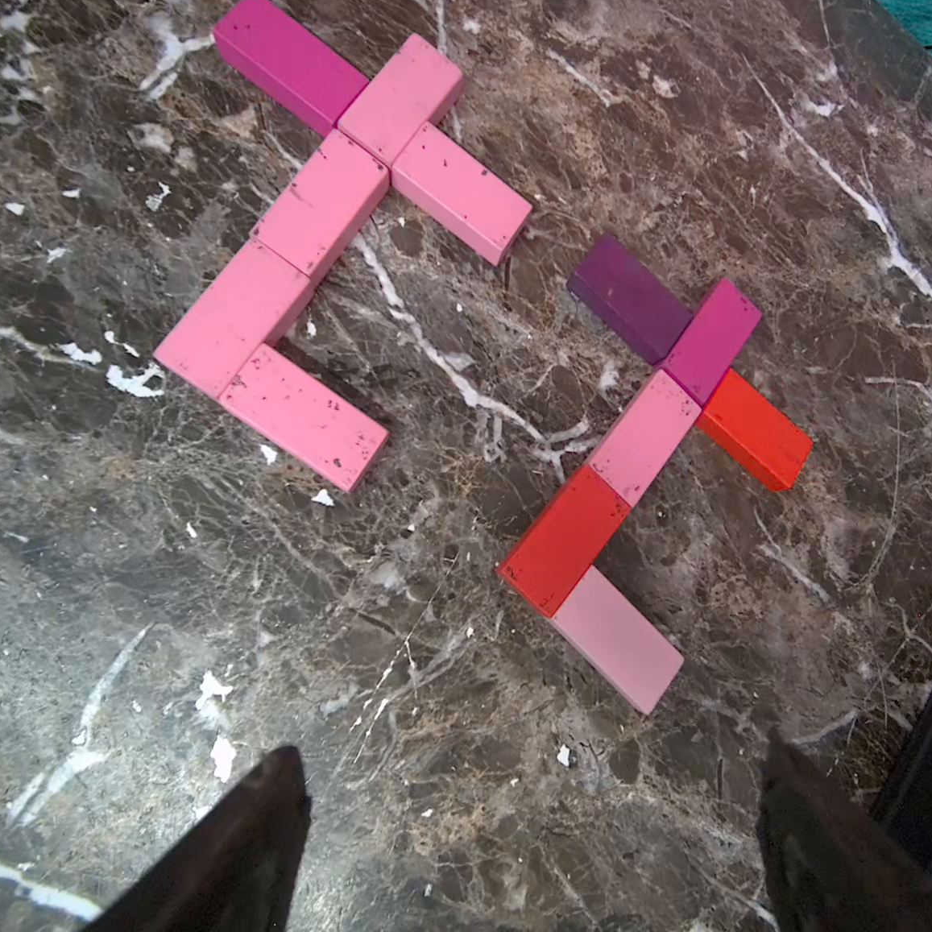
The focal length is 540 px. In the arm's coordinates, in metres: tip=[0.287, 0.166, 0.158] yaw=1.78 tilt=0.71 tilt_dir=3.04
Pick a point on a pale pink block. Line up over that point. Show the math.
Pale pink block: at (437, 175)
Going straight down, the gripper lands at: (446, 659)
Gap right in the image ≈ -0.014 m
Gap up in the image ≈ 0.201 m
Image right, in the arm's axes = (cos(yaw), sin(yaw)) = (cos(1.78), sin(1.78)) = (-0.208, 0.978)
Image up, in the arm's axes = (-sin(yaw), cos(yaw)) = (-0.978, -0.208)
Move = gap right × image right + gap up × image up = -0.014 × (-0.208, 0.978) + 0.201 × (-0.978, -0.208) = (-0.194, -0.055) m
Target = tip + move = (0.287, 0.166) + (-0.194, -0.055) = (0.093, 0.111) m
Length of the move = √((-0.194)² + (-0.055)²) = 0.202 m
Lined up to begin with (within 0.02 m)? 0.202 ≥ 0.02, so no
